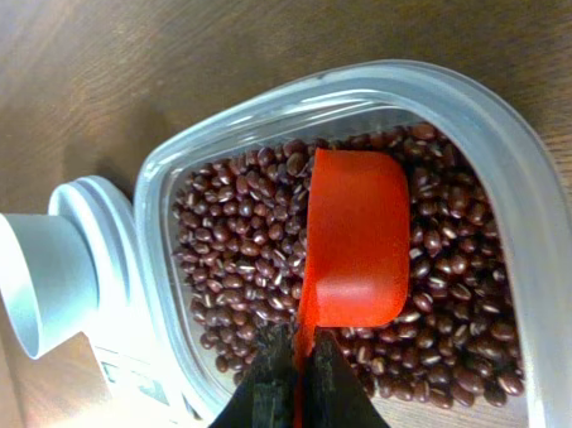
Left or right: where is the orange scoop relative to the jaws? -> Relative to the gripper, the orange scoop is on the right.
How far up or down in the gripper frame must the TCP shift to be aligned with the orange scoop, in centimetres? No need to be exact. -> Measured in the wrist cam image, the orange scoop's vertical distance from the end effector's aim line is 2 centimetres up.
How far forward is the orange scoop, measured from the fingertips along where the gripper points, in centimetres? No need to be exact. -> The remaining forward travel before the fingers are even with the orange scoop is 3 centimetres.
